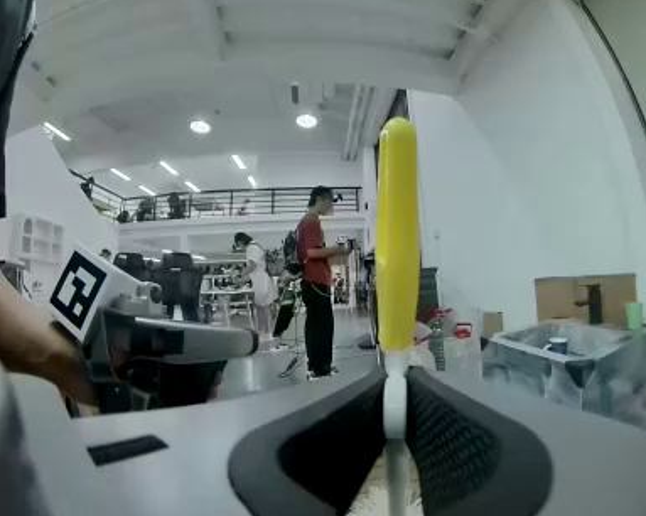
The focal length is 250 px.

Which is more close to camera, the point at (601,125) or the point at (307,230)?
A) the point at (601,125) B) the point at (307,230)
A
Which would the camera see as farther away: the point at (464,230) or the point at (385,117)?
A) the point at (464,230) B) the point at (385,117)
B
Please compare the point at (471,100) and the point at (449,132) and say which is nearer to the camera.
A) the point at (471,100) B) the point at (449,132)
A
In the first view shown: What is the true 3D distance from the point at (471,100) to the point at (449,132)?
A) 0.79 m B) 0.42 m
B
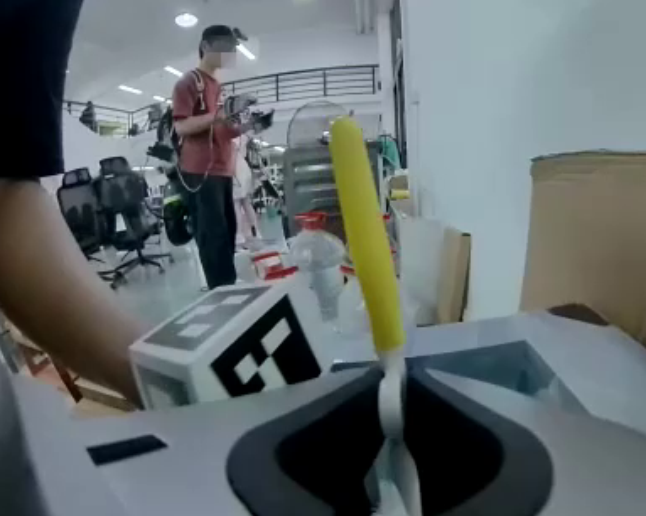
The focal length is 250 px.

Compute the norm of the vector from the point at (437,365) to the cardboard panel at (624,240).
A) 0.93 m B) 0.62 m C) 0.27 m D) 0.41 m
C
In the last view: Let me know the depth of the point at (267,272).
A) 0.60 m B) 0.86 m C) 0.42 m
B
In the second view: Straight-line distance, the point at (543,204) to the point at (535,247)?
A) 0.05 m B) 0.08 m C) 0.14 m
B
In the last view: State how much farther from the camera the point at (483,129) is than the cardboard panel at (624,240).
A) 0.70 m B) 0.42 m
B
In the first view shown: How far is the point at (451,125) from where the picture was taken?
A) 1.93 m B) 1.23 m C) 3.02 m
A
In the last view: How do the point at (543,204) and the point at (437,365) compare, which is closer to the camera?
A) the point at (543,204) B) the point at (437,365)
B
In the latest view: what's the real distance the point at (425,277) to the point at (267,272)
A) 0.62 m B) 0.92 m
A
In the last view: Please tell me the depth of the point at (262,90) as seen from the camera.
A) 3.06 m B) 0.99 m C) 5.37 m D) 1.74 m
C
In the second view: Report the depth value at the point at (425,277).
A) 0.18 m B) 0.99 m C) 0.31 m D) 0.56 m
B
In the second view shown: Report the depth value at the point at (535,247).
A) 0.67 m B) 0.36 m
B
